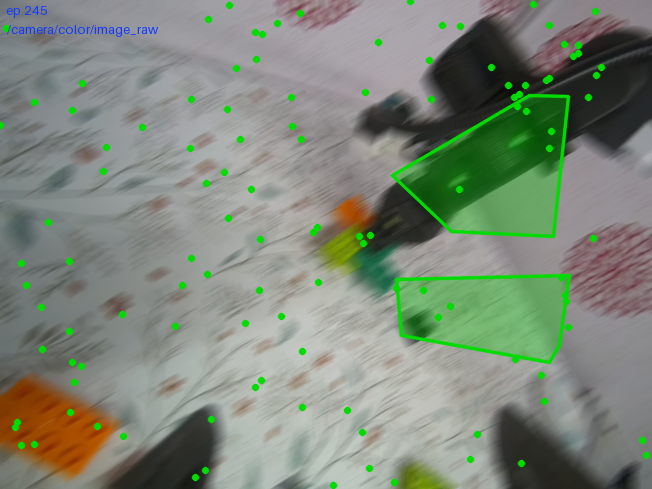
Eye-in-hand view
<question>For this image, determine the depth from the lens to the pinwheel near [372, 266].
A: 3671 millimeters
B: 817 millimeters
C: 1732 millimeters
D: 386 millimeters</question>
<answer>D</answer>
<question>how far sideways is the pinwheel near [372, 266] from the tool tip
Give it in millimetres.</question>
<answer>16 millimeters to the right</answer>
